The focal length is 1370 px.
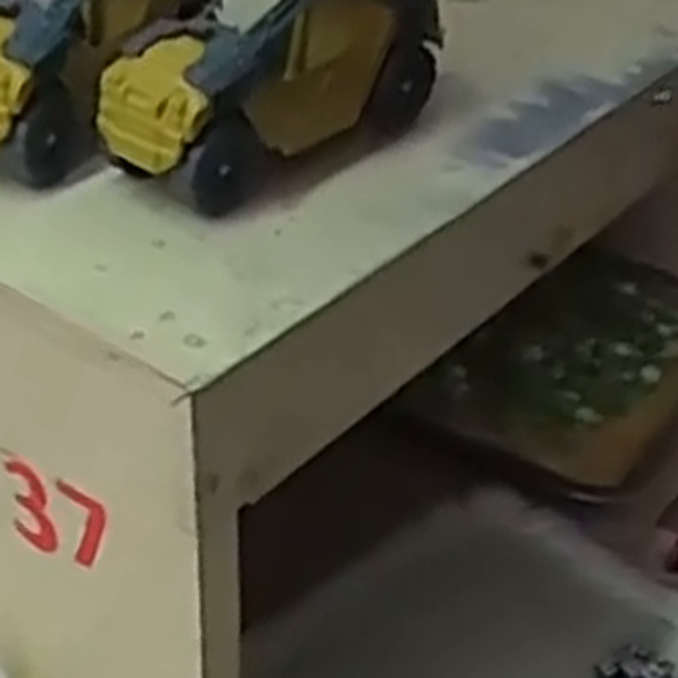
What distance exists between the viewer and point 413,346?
1.896 feet

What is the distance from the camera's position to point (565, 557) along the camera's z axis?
0.765 metres

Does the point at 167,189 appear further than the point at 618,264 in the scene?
No

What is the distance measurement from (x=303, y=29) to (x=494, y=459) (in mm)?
330

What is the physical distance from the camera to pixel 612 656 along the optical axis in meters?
0.701

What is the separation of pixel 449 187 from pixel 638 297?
1.343 ft

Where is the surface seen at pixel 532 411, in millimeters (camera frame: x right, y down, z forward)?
(121, 45, 858)

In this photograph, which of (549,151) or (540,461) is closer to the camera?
(549,151)

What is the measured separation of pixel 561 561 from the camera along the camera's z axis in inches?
30.02

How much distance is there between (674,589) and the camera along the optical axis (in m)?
0.757

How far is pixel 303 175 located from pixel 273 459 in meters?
0.126

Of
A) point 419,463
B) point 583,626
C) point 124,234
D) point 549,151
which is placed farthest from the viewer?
point 419,463

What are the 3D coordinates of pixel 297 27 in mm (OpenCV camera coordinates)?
(-17, -129, 574)

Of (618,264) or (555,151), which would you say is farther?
(618,264)

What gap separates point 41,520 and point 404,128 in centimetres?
23.4

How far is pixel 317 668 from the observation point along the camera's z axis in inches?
27.11

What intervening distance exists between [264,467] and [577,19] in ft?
1.134

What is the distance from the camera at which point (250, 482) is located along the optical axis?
0.516 m

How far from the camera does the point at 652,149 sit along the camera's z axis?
2.333ft

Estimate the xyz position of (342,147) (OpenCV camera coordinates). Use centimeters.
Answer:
(0.1, -8.2, 59.0)

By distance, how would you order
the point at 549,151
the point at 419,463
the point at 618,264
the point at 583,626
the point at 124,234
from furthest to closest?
the point at 618,264
the point at 419,463
the point at 583,626
the point at 549,151
the point at 124,234

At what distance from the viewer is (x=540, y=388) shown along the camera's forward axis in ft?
2.875

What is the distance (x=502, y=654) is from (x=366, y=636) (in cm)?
7.0
